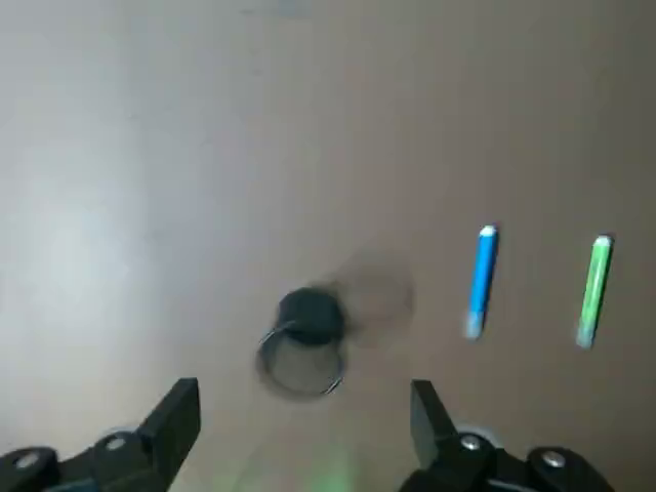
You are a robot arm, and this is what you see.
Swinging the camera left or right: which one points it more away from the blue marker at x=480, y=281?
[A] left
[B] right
[A]
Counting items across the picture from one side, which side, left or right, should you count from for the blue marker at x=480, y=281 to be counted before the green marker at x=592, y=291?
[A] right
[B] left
[B]
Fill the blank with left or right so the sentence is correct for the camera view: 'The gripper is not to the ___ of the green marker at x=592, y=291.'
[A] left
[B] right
[B]
